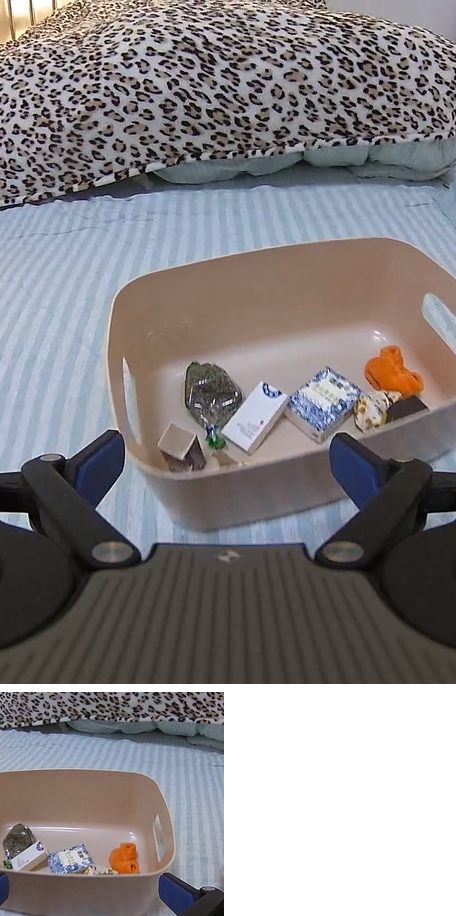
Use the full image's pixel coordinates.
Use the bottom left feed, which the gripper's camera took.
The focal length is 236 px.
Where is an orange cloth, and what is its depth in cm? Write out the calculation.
Position in the image: (125, 857)
Edges: (109, 861), (137, 857)
Apparent span = √((137 − 109)² + (861 − 857)²) = 28 px
Actual span ≈ 4.3 cm
Depth = focal length × actual span ÷ apparent span = 236 × 4.3 ÷ 28 = 36.2 cm
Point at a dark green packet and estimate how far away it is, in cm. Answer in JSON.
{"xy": [18, 839], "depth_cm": 37.4}
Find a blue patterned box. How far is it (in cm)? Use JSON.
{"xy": [70, 858], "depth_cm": 34.2}
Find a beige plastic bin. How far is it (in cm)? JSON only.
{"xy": [57, 781], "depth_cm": 37.3}
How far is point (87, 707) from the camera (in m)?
0.660
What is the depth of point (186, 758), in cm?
59.9
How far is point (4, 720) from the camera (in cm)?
75.3
